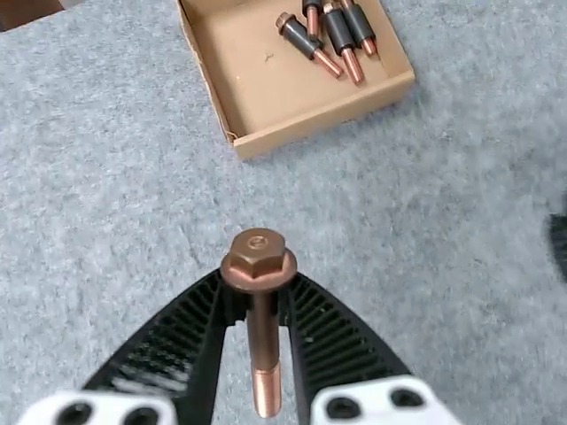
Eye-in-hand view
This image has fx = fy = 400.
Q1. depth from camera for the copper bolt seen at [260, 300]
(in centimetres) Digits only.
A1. 12.1

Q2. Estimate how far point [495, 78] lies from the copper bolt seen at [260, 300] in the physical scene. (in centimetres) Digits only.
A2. 33.3

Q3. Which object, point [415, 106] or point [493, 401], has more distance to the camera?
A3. point [415, 106]

